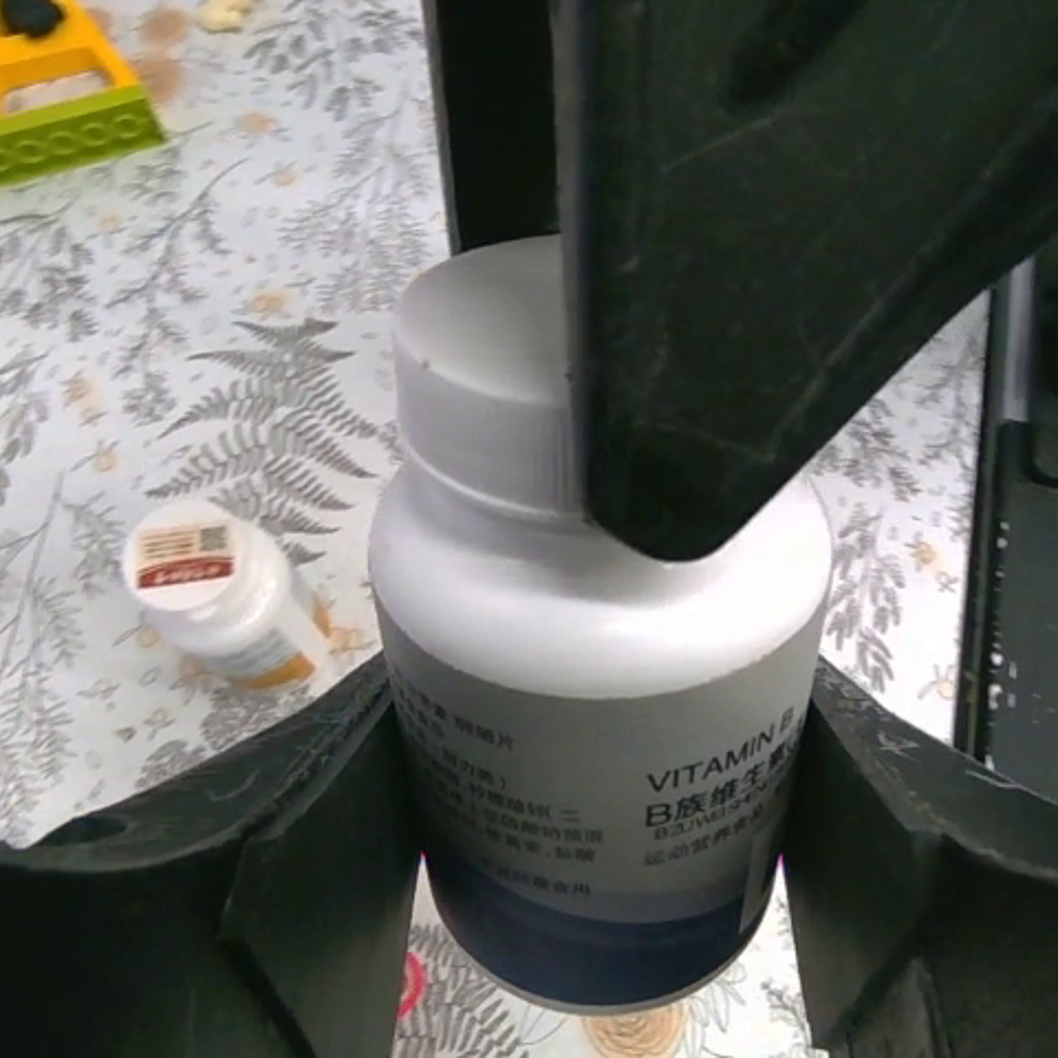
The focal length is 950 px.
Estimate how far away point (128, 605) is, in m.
0.408
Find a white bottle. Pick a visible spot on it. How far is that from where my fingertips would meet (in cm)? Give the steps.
Where the fingertips would meet: pixel (603, 658), depth ~ 14.9 cm
White bottle: pixel (602, 671), depth ~ 8.5 cm
Ahead = object depth - fingertip depth = 8.5 - 14.9 = -6.4 cm
Right of the fingertips ~ 0.1 cm
Down from the fingertips ~ -0.7 cm
Total distance = sqrt(ahead**2 + right**2 + down**2) = sqrt((-6.4)**2 + 0.1**2 + (-0.7)**2) = 6.4 cm
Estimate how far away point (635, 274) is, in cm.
6.0
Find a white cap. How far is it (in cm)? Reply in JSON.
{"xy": [479, 320], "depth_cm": 8.6}
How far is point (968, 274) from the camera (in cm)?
6.5
